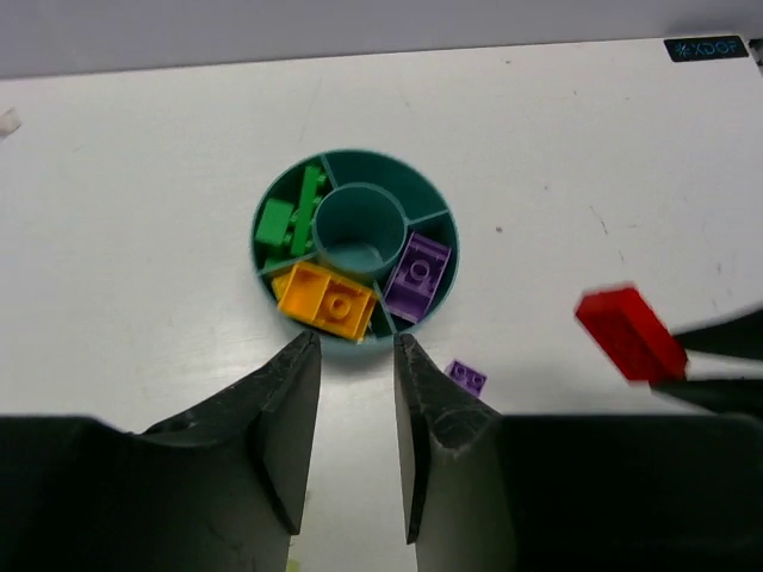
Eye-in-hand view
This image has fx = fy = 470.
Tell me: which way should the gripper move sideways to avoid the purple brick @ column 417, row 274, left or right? Left.
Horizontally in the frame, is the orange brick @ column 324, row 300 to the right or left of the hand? Left.
